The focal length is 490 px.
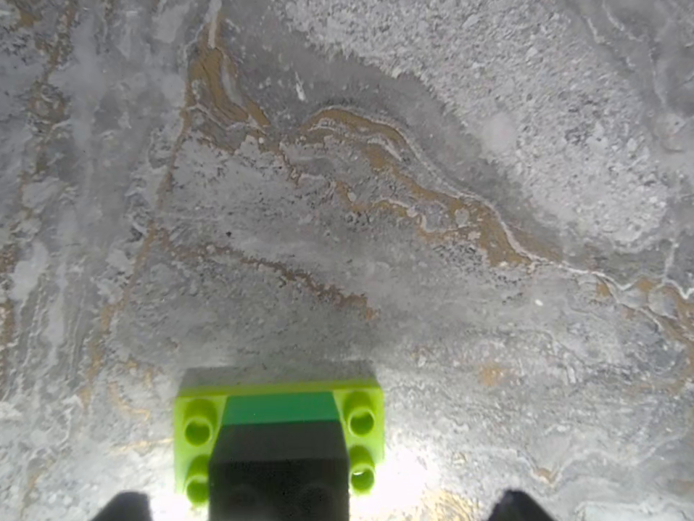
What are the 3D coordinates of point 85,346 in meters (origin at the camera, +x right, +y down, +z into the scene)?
(-0.079, 0.024, 0.143)

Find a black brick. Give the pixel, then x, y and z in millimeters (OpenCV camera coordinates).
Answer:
(279, 489), at (-16, 49, 113)

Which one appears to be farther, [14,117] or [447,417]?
[447,417]

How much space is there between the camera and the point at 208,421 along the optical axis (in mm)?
139

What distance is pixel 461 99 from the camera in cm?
15.2

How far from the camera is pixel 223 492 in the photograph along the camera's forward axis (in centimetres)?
11.2

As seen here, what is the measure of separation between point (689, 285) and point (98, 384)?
0.192 metres

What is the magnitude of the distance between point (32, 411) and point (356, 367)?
0.322 feet

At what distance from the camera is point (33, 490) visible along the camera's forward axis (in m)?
0.145

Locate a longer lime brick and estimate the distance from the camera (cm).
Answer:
(196, 437), 13.9 cm

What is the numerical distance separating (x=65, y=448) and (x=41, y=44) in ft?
0.367

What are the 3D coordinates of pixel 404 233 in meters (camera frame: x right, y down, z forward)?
(0.017, -0.008, 0.153)

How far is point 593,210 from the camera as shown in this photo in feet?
0.528

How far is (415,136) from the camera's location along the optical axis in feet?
0.494

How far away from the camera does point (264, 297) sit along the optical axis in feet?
0.488

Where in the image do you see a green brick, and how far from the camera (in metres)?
[279,411], 0.139 metres

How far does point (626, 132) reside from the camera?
160 mm

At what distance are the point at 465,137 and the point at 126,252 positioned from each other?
109mm

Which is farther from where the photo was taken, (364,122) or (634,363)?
(634,363)

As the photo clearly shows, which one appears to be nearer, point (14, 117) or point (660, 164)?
point (14, 117)
